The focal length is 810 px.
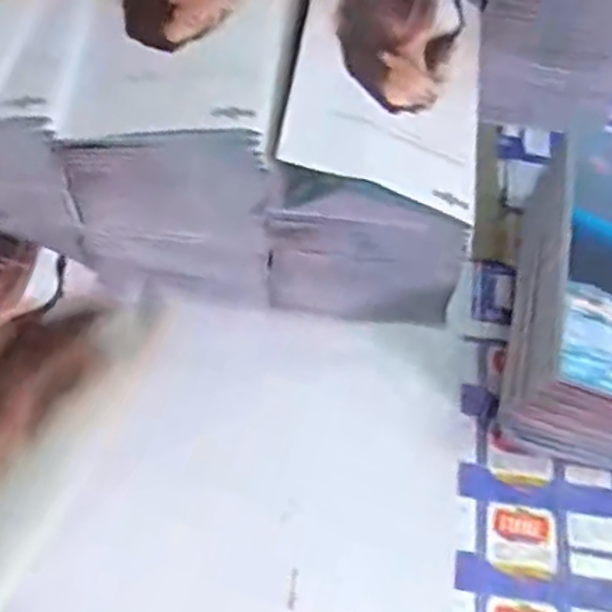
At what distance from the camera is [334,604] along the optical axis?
0.395 m

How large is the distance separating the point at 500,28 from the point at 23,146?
29.2 centimetres

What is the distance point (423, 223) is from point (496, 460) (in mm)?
137

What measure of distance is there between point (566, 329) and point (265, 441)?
0.162m

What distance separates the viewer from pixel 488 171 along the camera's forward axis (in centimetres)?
55.9

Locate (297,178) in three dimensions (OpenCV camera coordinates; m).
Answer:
(-0.004, -0.063, 0.399)

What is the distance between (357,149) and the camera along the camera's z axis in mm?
395

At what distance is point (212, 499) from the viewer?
407mm

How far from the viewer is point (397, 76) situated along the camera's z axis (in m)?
0.429

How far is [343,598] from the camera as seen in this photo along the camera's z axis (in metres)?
0.397

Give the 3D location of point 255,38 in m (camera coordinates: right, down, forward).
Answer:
(-0.026, -0.137, 0.410)

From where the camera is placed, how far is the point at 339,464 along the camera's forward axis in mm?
428

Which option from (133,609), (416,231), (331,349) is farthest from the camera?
(331,349)

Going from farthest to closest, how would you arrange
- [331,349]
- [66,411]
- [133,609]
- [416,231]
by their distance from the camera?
[331,349]
[416,231]
[133,609]
[66,411]

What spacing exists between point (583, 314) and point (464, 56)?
0.551 ft

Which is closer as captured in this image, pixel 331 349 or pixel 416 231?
pixel 416 231

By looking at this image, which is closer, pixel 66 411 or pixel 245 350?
pixel 66 411

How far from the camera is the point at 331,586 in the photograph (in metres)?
0.400

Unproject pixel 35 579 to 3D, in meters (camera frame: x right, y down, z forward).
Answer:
(-0.122, 0.123, 0.361)

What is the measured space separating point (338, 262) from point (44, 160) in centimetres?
16.3

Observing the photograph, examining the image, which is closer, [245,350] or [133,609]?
[133,609]

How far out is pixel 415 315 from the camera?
47.9cm

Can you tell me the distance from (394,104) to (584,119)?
0.131m
